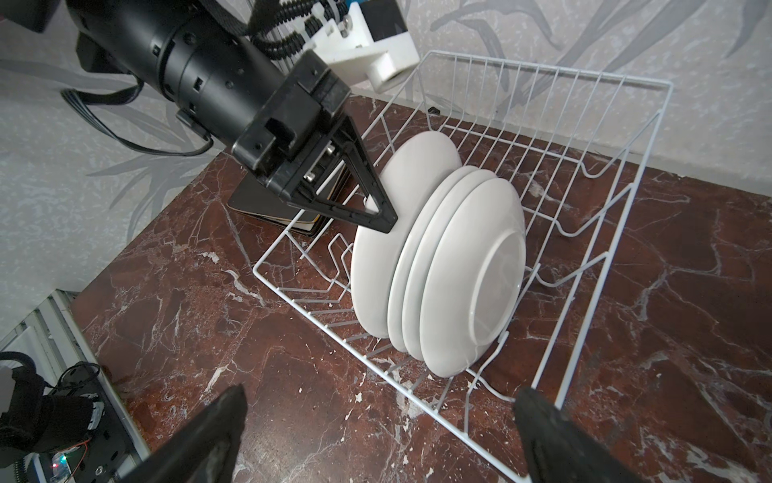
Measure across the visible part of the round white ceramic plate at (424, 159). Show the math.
True span ≈ 17.1 cm
Edges: (357, 317), (436, 132)
Span in pixels = √((436 - 357)² + (317 - 132)²) = 201 px
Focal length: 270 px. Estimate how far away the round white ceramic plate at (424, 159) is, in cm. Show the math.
Depth = focal length · true span / span in pixels = 270 · 17.1 / 201 = 23.0 cm
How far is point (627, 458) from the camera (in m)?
0.27
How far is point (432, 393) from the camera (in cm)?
33.4
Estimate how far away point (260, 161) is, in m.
0.14
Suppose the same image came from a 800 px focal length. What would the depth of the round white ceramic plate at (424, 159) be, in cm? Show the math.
Depth = focal length · true span / span in pixels = 800 · 17.1 / 201 = 68.1 cm
